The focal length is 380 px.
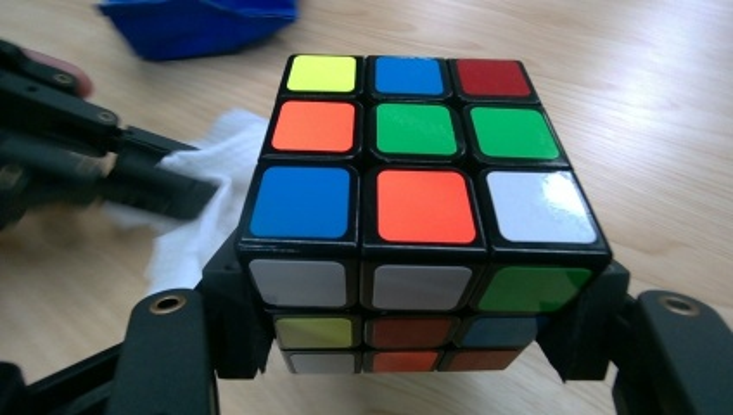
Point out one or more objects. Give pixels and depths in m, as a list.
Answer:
- puzzle cube (415, 137): 0.070 m

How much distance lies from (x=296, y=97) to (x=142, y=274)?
0.421 ft

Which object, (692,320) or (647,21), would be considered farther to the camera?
(647,21)

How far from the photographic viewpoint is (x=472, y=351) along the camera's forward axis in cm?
8.4

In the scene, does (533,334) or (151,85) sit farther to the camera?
(151,85)

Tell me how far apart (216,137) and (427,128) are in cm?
16.8

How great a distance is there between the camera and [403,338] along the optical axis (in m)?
0.077

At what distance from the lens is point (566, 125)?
20.4 centimetres

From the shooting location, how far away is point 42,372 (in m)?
0.138

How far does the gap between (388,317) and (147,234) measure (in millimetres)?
147

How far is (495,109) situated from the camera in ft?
0.248

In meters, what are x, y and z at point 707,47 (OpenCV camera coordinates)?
(0.220, -0.103, 0.241)

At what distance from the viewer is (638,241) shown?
0.161 meters

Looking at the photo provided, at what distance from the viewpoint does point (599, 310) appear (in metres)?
0.066

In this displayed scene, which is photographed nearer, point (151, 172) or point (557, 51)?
point (151, 172)

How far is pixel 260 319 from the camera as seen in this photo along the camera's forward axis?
0.235ft

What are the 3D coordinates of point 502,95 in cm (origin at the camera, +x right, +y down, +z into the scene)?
(2.8, -2.3, 7.8)

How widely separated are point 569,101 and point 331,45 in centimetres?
15.7
